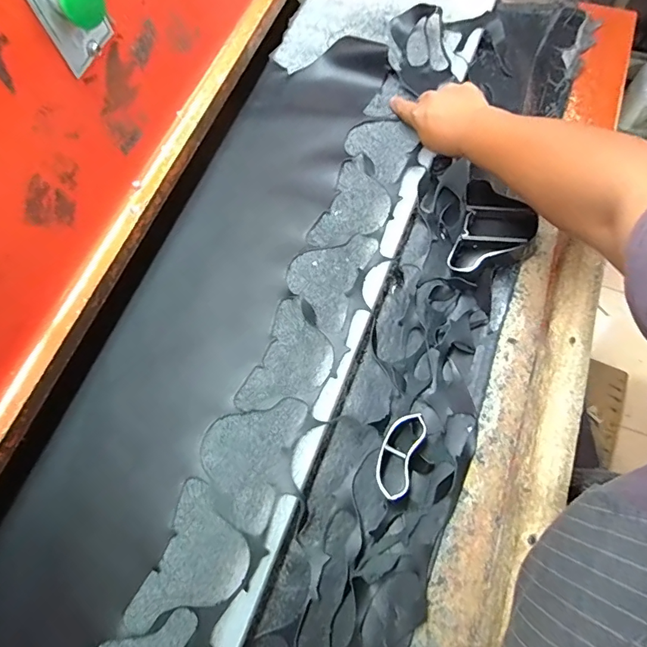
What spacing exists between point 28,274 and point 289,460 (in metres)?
0.302

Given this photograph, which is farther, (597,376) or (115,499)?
(597,376)

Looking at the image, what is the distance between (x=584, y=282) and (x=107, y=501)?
1.829 feet

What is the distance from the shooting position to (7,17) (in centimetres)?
30.4

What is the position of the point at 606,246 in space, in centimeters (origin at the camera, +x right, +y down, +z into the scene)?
(23.8, -6.4, 36.3)

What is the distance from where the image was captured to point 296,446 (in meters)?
0.438

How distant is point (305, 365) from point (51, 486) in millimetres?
286

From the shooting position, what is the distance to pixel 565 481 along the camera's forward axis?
0.397 m

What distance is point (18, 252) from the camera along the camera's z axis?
0.378m

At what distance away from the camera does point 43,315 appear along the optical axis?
0.429m

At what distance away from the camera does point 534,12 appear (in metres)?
0.692

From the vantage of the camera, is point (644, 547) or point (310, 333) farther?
point (310, 333)

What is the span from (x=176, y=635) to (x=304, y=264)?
38.6 cm

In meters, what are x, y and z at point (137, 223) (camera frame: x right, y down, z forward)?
(-0.203, -0.110, 0.472)

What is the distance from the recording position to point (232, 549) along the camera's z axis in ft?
1.330

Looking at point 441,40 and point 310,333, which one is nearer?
point 310,333

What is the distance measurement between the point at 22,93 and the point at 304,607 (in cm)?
49.9

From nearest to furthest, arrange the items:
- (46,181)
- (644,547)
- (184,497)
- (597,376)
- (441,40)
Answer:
1. (644,547)
2. (46,181)
3. (184,497)
4. (441,40)
5. (597,376)

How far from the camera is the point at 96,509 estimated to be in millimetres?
444

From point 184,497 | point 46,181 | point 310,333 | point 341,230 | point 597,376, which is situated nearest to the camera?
point 46,181

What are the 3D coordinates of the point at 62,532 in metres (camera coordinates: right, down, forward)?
(-0.262, 0.210, 0.434)

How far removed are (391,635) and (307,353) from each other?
27.4 cm

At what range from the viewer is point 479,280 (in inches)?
20.20
